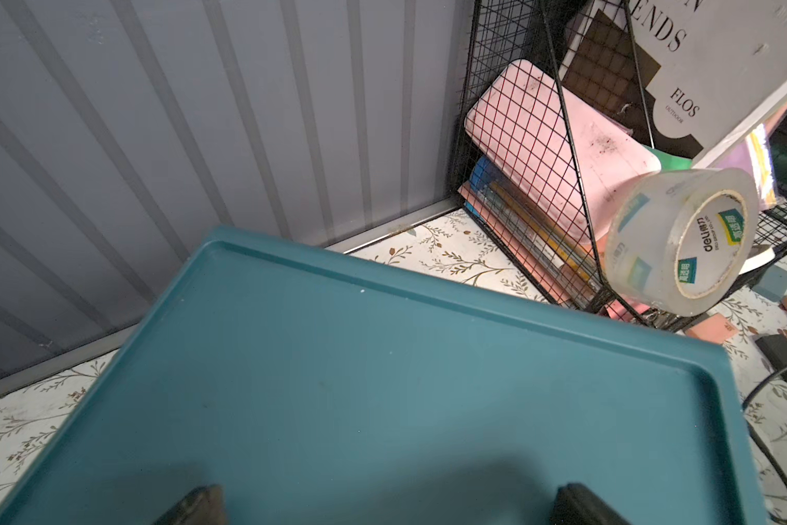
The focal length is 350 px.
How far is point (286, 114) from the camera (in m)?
0.334
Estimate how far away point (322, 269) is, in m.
0.141
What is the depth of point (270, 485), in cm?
9.9
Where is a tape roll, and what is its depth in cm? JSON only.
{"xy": [682, 231], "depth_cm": 25.6}
